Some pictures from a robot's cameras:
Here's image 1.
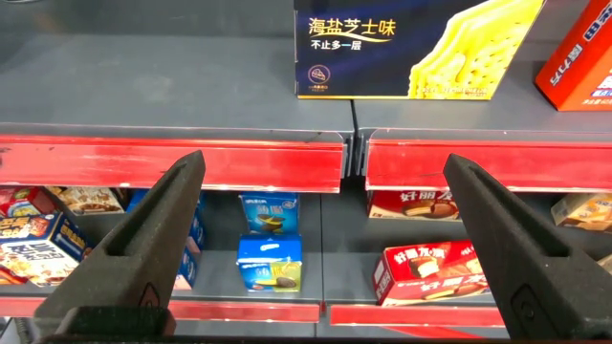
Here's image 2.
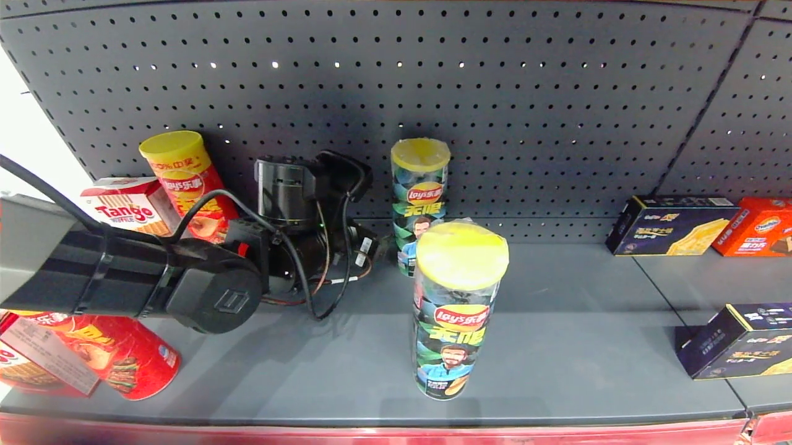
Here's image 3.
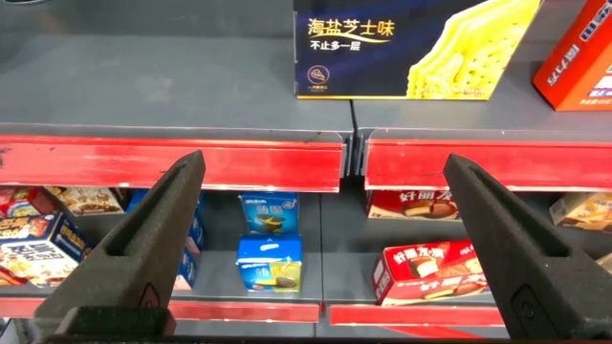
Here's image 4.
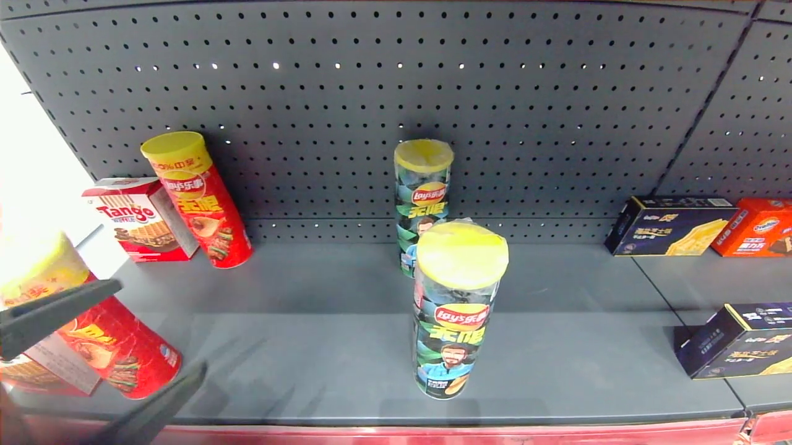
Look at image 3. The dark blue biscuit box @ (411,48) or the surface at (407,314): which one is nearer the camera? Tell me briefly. Going with the dark blue biscuit box @ (411,48).
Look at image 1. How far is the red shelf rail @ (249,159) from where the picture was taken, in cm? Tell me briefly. The red shelf rail @ (249,159) sits about 23.4 cm away.
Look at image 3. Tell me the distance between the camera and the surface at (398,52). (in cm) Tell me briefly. That's 21.9 cm.
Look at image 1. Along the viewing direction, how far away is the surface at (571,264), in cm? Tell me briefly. Looks like 7.6 cm.
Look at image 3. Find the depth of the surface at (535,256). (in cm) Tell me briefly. Looks like 7.8 cm.
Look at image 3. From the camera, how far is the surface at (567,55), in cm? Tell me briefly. About 22.7 cm from the camera.
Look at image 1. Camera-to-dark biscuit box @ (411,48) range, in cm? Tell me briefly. Its depth is about 21.5 cm.
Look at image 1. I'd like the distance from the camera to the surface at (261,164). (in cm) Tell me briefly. Its depth is about 23.6 cm.
